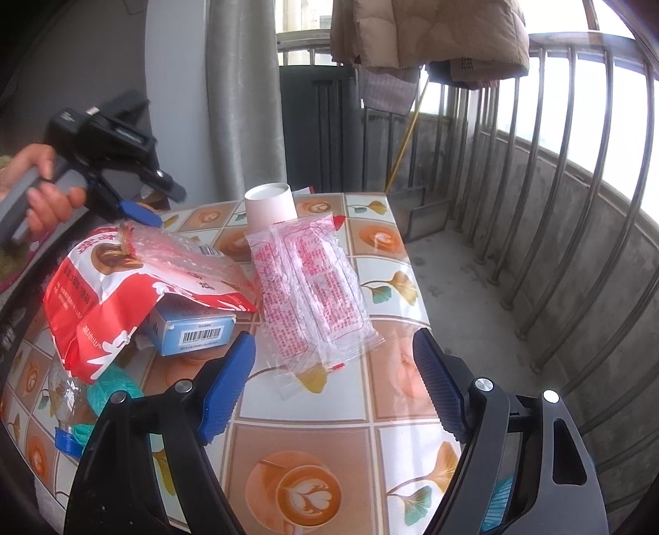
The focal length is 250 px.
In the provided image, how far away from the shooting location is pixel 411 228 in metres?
1.123

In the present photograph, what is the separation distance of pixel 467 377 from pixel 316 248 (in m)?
0.169

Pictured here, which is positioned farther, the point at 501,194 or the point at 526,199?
the point at 501,194

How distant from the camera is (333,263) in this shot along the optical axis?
0.223 m

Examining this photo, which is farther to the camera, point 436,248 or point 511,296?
point 436,248

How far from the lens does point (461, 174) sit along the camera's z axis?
1169 mm

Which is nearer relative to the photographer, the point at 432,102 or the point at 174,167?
the point at 174,167

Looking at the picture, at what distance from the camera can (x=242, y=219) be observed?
0.402m

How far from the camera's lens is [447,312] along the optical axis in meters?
0.809

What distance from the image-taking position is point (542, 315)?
63.0cm

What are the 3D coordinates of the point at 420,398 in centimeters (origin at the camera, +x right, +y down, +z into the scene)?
(6.5, 10.0, 17.6)

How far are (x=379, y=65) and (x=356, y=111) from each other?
0.777 ft

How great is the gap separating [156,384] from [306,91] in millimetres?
895

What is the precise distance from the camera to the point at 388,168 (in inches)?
54.51

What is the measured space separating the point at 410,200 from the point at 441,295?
0.621 meters

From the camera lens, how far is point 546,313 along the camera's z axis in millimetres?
612

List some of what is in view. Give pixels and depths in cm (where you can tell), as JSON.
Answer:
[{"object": "paper cup", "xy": [270, 205], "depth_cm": 24.2}, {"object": "blue cap", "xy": [66, 436]}, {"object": "blue box", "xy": [194, 329], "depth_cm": 16.6}, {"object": "metal railing", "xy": [590, 198]}, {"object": "clear pink-printed wrapper", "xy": [313, 296]}, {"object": "red bag", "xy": [103, 296]}]

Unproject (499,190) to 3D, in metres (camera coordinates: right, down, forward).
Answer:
(0.652, -0.328, 0.841)
